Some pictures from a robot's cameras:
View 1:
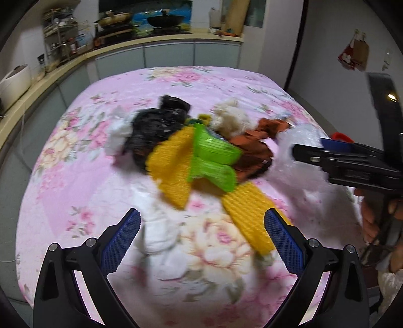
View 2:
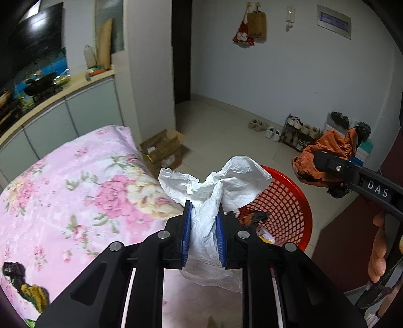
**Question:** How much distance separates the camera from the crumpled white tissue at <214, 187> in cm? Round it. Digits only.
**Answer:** 11

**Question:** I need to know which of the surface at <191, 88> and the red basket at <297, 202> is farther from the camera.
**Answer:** surface at <191, 88>

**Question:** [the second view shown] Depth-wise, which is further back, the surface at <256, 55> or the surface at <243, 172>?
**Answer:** surface at <256, 55>

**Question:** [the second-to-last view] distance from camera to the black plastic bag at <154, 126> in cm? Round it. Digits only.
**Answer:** 17

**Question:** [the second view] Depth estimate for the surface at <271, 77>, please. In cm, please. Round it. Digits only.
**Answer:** 140

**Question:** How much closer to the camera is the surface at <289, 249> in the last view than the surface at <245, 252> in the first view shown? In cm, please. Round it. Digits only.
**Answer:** 7

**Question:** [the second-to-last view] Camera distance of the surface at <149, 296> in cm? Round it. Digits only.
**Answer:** 10

